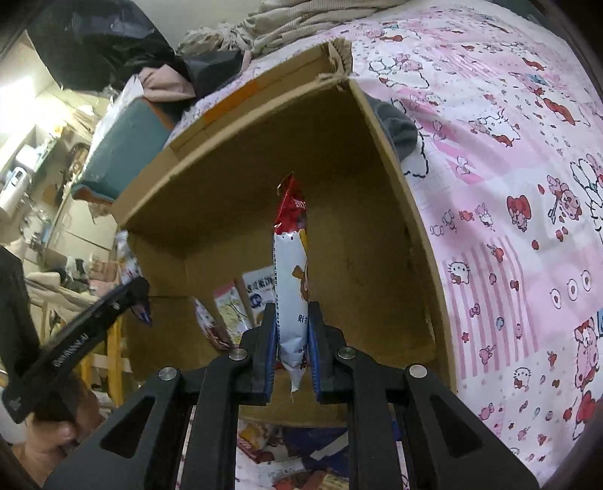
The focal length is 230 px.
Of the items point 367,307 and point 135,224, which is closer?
point 367,307

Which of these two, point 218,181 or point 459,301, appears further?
point 218,181

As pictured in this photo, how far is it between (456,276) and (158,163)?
404 mm

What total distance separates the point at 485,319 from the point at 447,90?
0.896ft

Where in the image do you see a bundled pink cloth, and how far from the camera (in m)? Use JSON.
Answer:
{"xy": [162, 85], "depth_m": 0.624}

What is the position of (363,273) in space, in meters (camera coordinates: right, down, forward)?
(0.059, 0.019, 0.188)

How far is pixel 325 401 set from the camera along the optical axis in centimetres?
6.4

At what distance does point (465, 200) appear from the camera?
0.517 feet

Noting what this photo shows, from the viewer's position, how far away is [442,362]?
0.080 metres

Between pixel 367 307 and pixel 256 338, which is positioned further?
pixel 367 307

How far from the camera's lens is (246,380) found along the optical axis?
70 mm

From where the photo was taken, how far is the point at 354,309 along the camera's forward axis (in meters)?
0.185

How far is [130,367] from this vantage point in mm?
181

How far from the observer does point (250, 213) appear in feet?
0.828

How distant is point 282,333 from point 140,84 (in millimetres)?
1018

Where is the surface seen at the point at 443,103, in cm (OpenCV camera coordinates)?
(18.1, -17.6, 19.2)

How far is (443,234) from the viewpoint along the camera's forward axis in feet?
0.562

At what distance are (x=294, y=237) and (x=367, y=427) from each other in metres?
0.086
